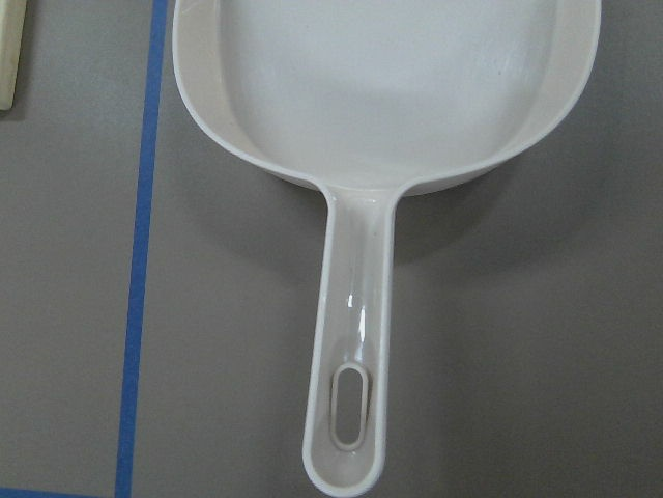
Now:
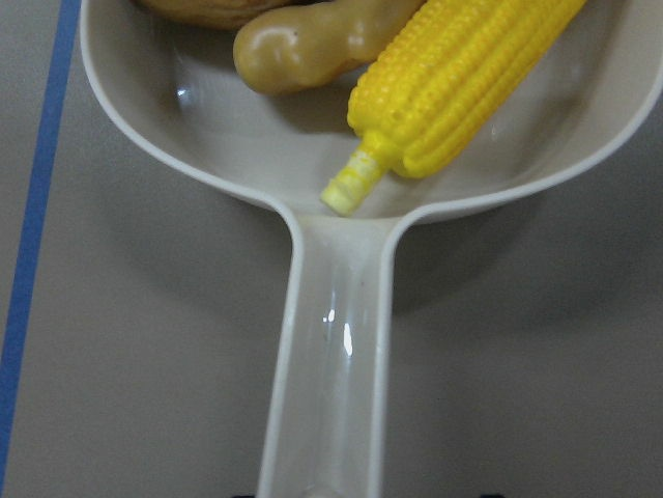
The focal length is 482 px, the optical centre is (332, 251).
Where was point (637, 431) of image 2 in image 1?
[601, 350]
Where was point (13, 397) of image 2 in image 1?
[140, 349]
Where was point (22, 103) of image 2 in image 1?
[126, 133]
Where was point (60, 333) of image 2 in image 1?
[170, 301]
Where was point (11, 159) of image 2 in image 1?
[123, 175]
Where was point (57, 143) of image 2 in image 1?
[155, 162]
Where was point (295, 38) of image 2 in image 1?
moved
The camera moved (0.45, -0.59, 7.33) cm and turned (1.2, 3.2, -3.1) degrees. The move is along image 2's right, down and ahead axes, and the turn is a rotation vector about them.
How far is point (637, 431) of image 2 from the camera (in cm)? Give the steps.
In image 1: (601, 350)
Lens distortion: small
Corrected for the turn = (601, 350) rotated by (-1.2, -3.2, 3.1) degrees = (562, 371)
Shift in x = 562 - 637 = -75 px
Pixels from centre = 562 - 332 = 230 px
Depth = (focal length · move right - pixels from centre · move ahead) / shift = (482 · 0.45 - 230 · 7.33) / (-75) = (216.9 - 1685.9) / (-75) = -1469 / (-75) = 19.6 cm
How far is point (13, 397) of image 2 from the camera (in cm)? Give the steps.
In image 1: (140, 349)
Lens distortion: small
Corrected for the turn = (140, 349) rotated by (-1.2, -3.2, 3.1) degrees = (102, 351)
Shift in x = 102 - 13 = 89 px
Pixels from centre = 102 - 332 = -230 px
Depth = (focal length · move right - pixels from centre · move ahead) / shift = (482 · 0.45 - (-230) · 7.33) / 89 = (216.9 - (-1685.9)) / 89 = 1902.8 / 89 = 21.4 cm
